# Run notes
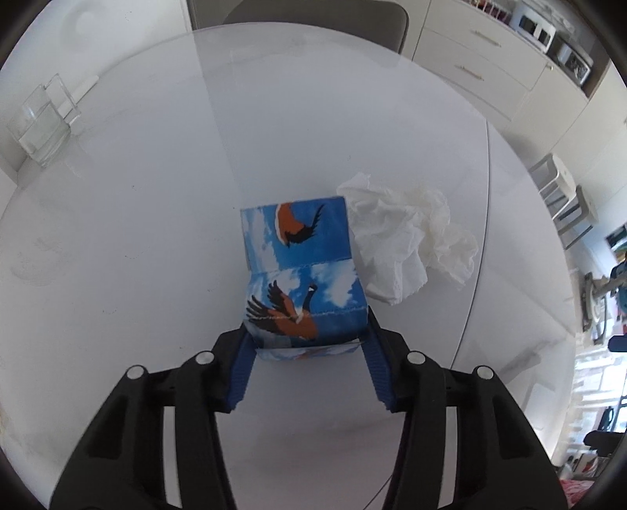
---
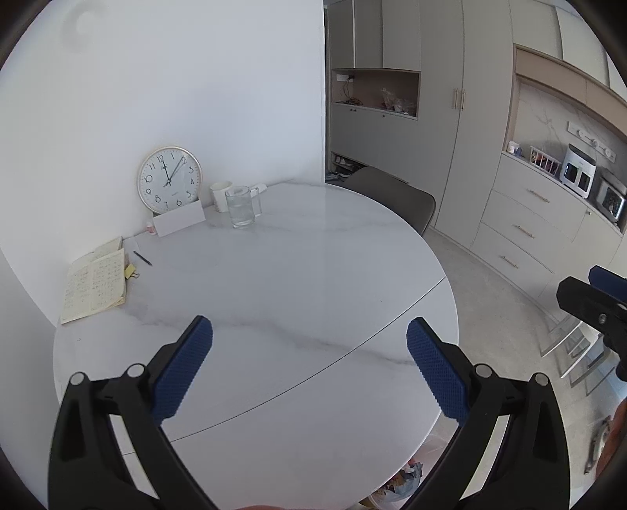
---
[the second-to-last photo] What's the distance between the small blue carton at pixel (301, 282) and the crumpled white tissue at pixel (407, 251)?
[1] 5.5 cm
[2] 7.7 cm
[1]
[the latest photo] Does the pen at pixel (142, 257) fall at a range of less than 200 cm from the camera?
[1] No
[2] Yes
[2]
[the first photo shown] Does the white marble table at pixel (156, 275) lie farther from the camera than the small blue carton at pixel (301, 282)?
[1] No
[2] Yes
[2]
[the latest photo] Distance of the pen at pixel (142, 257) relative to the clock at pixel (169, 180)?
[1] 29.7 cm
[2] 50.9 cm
[1]
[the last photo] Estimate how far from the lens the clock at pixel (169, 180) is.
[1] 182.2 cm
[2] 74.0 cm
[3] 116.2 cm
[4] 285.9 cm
[2]
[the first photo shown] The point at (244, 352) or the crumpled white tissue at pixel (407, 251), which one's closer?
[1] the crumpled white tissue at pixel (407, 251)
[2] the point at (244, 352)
[2]
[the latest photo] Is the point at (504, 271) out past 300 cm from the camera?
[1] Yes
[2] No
[2]
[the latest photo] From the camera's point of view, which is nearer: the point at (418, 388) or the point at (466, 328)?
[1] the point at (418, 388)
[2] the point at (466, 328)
[1]
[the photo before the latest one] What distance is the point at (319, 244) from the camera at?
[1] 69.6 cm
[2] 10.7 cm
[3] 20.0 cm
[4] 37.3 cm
[2]
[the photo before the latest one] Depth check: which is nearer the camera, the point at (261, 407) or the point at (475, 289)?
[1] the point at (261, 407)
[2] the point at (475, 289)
[1]
